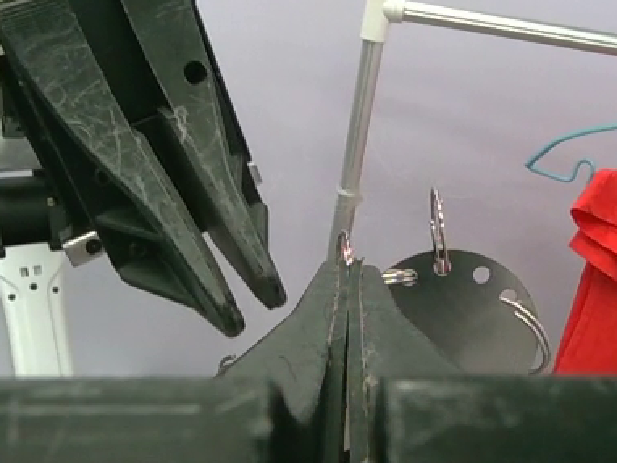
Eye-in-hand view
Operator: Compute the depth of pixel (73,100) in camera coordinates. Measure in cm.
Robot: 19.4 centimetres
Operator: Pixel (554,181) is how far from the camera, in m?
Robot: 0.876 metres
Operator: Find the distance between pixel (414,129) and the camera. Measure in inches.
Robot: 32.3 inches
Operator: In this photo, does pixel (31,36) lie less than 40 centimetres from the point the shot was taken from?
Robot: Yep
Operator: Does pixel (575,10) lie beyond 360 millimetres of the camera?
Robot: Yep
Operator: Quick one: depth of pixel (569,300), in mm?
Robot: 956 millimetres
